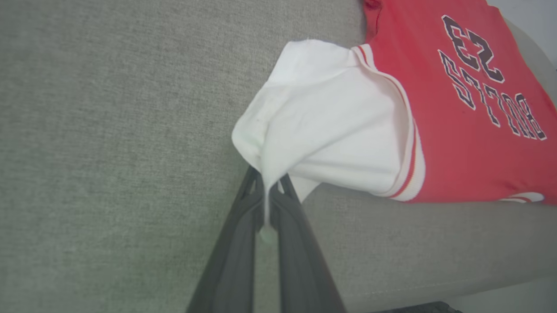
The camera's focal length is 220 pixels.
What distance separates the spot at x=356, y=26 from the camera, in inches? 7.2 in
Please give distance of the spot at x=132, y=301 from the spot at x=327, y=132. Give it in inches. 5.3 in
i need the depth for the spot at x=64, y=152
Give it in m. 0.105 m
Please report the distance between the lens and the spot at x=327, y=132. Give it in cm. 12.5 cm
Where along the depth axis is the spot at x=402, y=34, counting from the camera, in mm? 187 mm
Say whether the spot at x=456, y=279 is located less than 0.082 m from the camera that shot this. No
